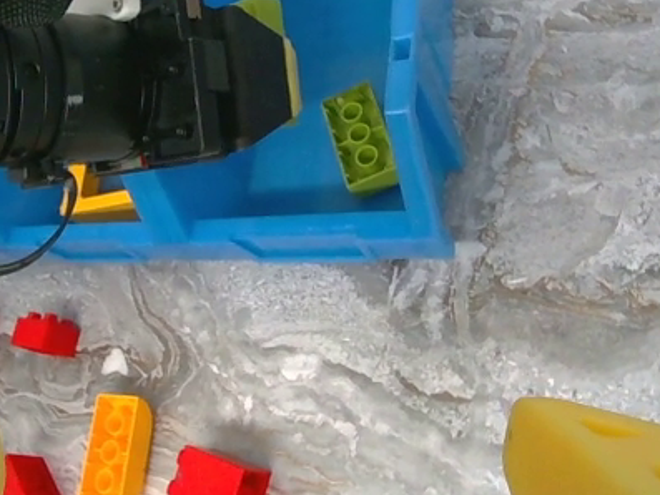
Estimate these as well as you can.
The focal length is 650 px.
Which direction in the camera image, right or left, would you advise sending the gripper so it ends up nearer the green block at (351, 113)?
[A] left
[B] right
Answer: B
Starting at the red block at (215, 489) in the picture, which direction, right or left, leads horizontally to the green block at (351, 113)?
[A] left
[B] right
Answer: B
